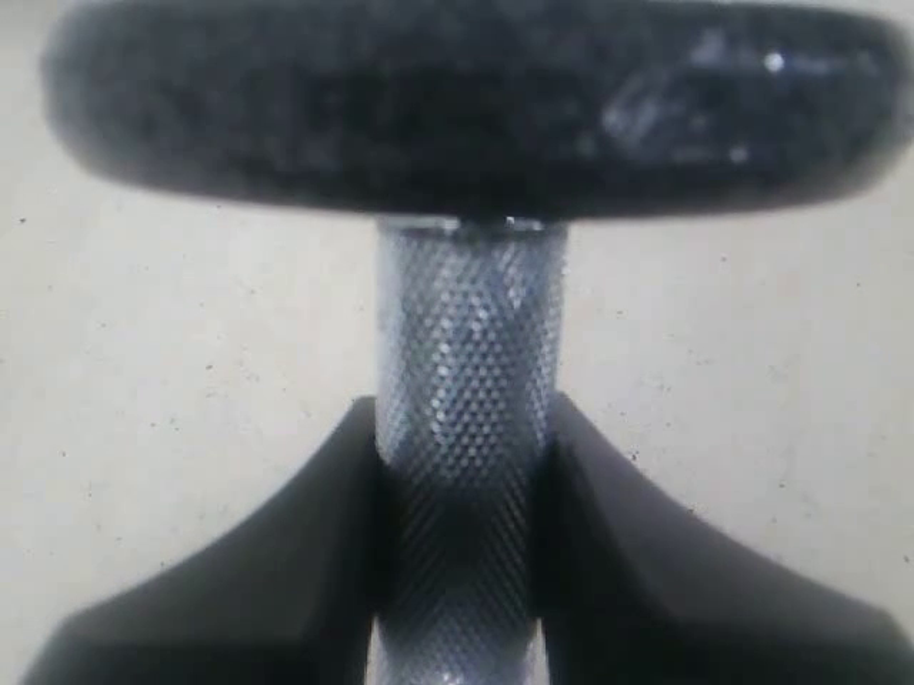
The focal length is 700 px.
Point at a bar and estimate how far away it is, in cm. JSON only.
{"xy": [469, 371], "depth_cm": 9.1}
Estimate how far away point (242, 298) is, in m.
0.26
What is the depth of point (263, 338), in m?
0.25
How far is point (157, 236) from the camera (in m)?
0.28
